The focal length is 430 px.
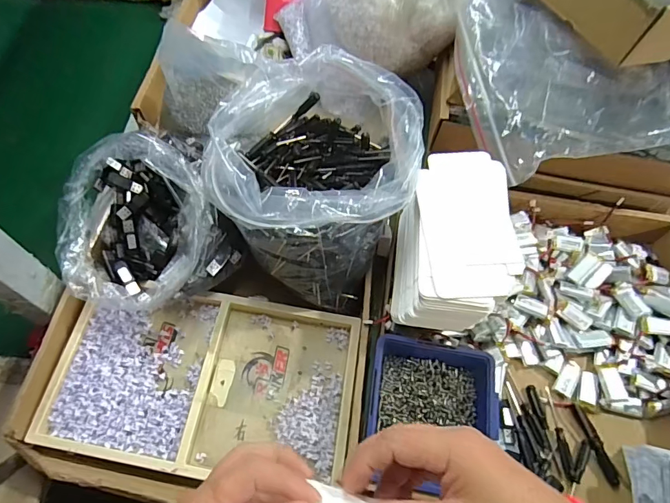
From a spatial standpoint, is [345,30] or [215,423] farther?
[345,30]

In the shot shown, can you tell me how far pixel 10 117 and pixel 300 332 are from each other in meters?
0.584

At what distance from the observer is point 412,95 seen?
416mm

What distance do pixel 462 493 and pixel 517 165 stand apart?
36.5 cm

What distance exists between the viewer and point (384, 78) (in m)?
0.420

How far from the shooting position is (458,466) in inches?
9.38

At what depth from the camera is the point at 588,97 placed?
495 mm

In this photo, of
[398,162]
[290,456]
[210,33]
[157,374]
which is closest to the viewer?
[290,456]

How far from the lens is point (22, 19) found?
0.780 m

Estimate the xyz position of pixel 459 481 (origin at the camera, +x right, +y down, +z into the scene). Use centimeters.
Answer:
(6.5, 12.3, 23.6)

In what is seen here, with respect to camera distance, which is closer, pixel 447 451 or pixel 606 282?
pixel 447 451

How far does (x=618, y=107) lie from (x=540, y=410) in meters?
0.341

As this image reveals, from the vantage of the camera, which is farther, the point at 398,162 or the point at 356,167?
the point at 356,167

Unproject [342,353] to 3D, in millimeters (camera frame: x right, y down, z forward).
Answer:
(8, 120, 507)

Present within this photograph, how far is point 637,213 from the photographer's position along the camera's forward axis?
0.565m

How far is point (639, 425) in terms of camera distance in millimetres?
500

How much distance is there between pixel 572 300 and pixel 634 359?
0.085 meters

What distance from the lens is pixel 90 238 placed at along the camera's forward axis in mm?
489

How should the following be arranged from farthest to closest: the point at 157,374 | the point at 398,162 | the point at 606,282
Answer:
1. the point at 606,282
2. the point at 157,374
3. the point at 398,162

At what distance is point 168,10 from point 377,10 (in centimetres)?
47.0

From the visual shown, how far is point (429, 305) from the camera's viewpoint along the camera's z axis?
42.3 centimetres

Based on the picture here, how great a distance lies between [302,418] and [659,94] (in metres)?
0.514

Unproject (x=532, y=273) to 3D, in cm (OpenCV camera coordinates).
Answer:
(23.2, 2.7, 53.3)
